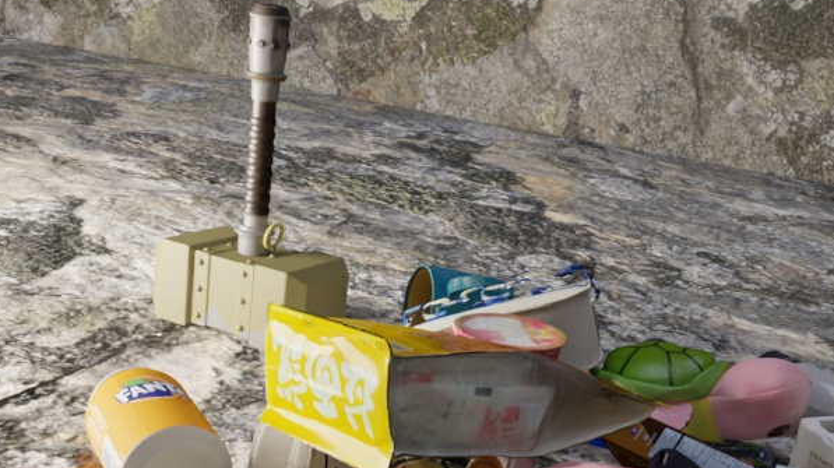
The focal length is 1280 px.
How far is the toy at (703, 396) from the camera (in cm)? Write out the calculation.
Opposite edges: (595, 373), (809, 402)
Actual span ≈ 20.2 cm
Span in pixels = sqrt((809 - 595)^2 + (402 - 373)^2) = 216 px
Distance from the camera = focal length * actual span / span in pixels = 1280 * 20.2 / 216 = 119.7 cm
